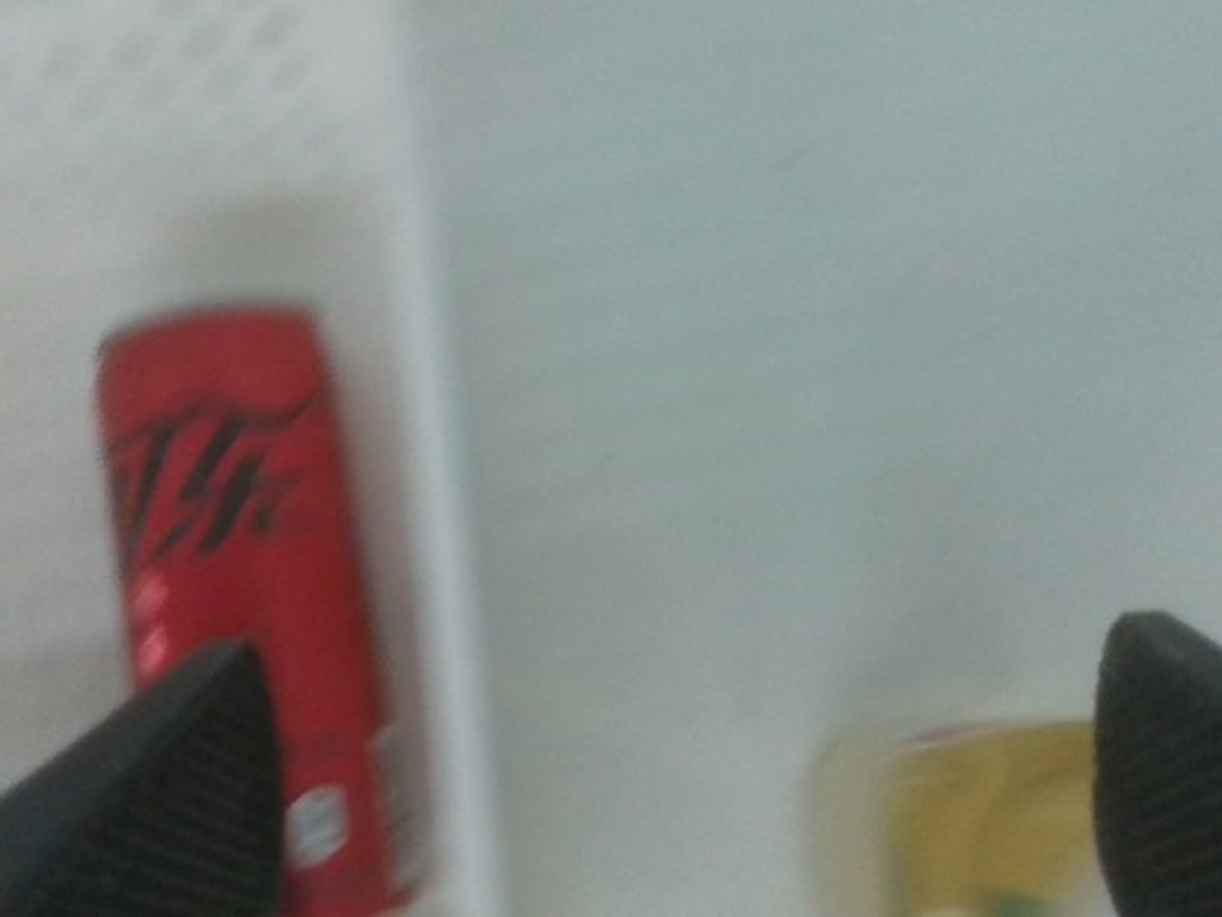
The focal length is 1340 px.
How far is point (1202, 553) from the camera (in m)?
0.36
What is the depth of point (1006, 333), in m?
0.37
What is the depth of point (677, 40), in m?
0.39
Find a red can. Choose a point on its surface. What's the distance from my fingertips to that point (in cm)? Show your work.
Where the fingertips would meet: at (686, 733), depth ≈ 11.9 cm
Red can: at (241, 589), depth ≈ 27.2 cm
Ahead = object depth - fingertip depth = 27.2 - 11.9 = 15.3 cm
Right of the fingertips ≈ -8.5 cm
Down from the fingertips ≈ 1.0 cm
Straight-line distance = √(ahead² + right² + down²) = √(15.3² + (-8.5)² + 1.0²) = 17.5 cm
